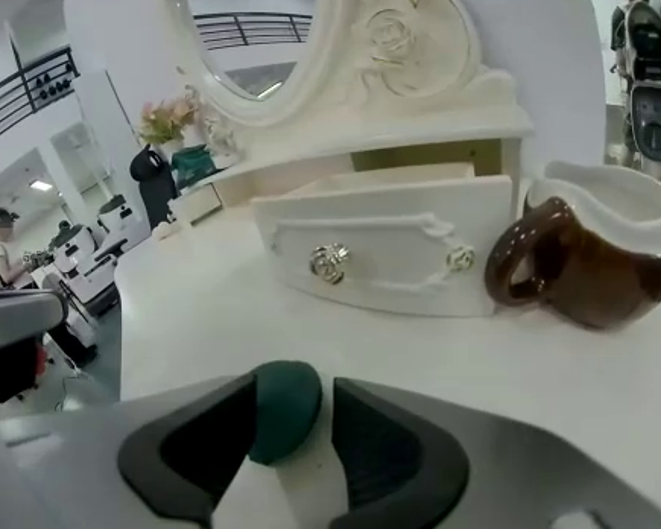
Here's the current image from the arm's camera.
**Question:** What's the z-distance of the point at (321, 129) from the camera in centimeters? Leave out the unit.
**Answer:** 34.7

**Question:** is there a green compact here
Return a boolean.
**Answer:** True

